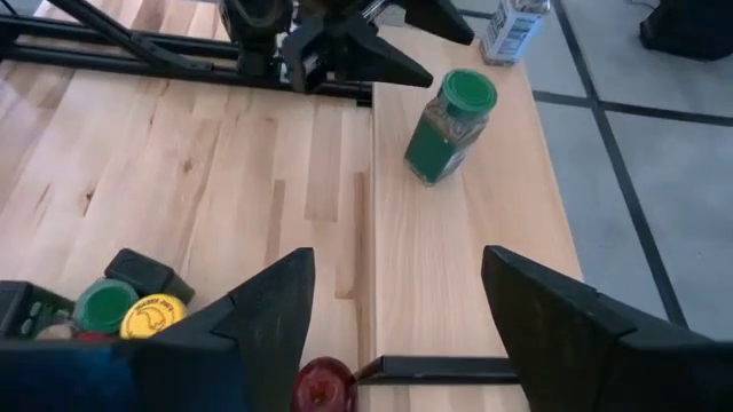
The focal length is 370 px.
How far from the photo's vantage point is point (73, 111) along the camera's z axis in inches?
20.01

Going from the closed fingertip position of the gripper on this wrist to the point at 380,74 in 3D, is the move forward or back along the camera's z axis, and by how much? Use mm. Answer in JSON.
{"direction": "forward", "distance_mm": 187}

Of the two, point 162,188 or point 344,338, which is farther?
point 162,188

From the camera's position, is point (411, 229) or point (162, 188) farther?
point (162, 188)

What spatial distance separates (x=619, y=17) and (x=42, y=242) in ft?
9.623

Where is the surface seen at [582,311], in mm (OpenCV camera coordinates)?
(39, 19, 67)

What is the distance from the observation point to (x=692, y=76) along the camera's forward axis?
2.101 meters

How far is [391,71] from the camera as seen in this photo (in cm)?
29.0

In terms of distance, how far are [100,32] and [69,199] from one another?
236mm

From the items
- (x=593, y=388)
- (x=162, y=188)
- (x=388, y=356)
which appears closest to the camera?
(x=593, y=388)

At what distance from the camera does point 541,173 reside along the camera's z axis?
0.399 m

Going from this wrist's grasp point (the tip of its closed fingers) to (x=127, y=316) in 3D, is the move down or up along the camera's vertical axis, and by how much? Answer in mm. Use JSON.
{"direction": "down", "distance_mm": 74}

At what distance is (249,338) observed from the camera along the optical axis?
62mm

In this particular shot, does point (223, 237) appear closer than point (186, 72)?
Yes

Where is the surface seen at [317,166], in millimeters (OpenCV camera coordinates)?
(-67, -54, 526)

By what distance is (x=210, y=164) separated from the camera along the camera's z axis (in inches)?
19.78

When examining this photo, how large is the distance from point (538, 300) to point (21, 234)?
0.555 m

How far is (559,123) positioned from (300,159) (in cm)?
163.3

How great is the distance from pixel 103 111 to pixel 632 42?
268.5 centimetres

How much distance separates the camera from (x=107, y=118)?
0.511 m

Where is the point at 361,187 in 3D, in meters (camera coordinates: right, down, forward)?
(-0.005, -0.024, 0.521)

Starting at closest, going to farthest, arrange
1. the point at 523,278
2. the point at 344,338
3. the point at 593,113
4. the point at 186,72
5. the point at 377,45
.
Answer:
the point at 523,278 < the point at 377,45 < the point at 344,338 < the point at 186,72 < the point at 593,113

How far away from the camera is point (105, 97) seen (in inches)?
20.73

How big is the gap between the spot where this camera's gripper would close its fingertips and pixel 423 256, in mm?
227

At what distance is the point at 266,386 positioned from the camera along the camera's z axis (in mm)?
70

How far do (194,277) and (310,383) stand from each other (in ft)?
0.634

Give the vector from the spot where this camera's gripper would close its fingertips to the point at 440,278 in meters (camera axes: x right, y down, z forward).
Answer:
(0.055, 0.046, 0.214)
